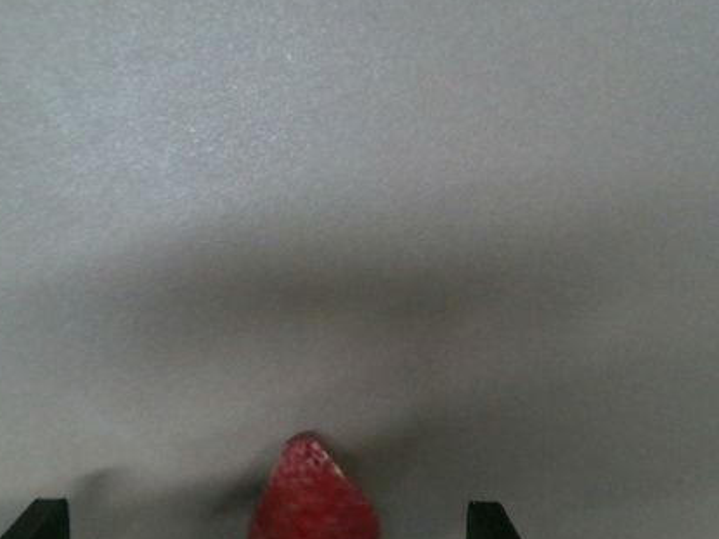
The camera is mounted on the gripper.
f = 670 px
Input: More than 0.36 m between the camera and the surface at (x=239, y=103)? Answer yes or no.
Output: no
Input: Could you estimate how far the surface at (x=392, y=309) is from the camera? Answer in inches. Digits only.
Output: 6.3
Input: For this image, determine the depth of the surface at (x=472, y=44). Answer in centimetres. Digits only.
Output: 15.7
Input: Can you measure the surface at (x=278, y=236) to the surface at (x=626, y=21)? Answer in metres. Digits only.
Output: 0.096
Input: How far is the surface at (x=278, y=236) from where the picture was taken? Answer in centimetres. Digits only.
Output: 15.6
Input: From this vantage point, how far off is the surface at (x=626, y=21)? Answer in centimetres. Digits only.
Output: 16.0
